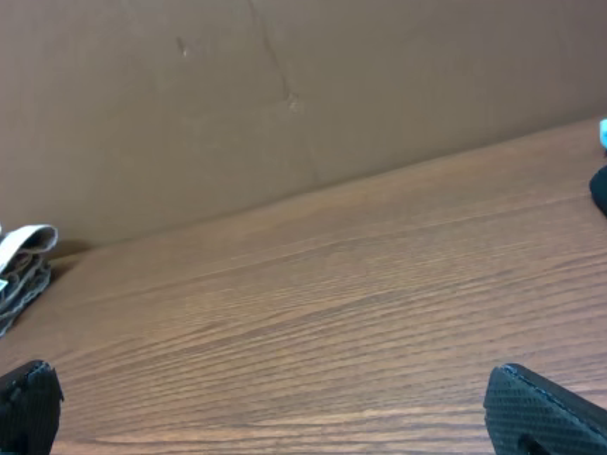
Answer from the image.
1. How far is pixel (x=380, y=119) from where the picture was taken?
23 inches
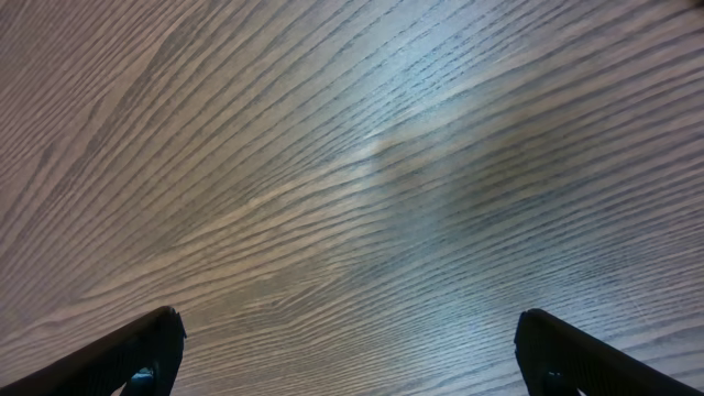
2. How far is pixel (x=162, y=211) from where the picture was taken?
11 inches
